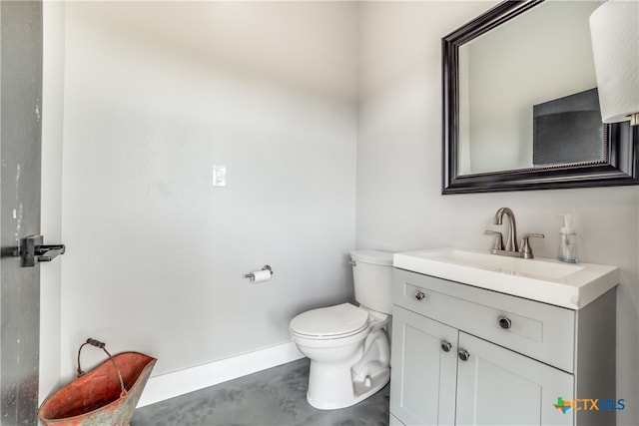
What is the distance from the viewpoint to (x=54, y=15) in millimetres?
1098

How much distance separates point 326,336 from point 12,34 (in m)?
1.46

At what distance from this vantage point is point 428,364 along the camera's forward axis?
42.1 inches

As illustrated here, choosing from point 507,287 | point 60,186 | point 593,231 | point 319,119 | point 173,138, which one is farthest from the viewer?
point 319,119

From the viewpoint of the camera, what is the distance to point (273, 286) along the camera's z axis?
179 cm

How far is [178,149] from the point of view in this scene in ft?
4.88

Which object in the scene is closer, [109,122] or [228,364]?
[109,122]

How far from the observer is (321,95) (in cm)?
198

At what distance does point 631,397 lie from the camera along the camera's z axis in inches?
36.4

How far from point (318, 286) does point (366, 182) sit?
0.85m

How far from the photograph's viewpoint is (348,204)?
2.12m

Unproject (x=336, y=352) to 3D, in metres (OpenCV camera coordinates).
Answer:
(0.09, 0.70, 1.36)

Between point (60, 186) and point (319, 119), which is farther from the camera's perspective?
point (319, 119)

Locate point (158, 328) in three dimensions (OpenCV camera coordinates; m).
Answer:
(-0.86, 0.62, 1.46)

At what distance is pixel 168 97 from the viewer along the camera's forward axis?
146cm

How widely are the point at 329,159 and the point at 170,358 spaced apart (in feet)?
5.22

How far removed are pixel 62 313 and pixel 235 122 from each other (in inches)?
50.4

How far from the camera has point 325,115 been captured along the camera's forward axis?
78.7 inches

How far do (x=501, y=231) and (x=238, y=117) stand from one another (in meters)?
1.55

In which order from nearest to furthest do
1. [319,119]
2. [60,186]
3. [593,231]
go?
1. [593,231]
2. [60,186]
3. [319,119]

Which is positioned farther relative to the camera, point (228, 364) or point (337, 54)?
point (337, 54)

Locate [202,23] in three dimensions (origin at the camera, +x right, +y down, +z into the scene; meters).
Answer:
(-0.67, -1.08, 1.54)

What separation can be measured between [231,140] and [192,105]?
27 cm
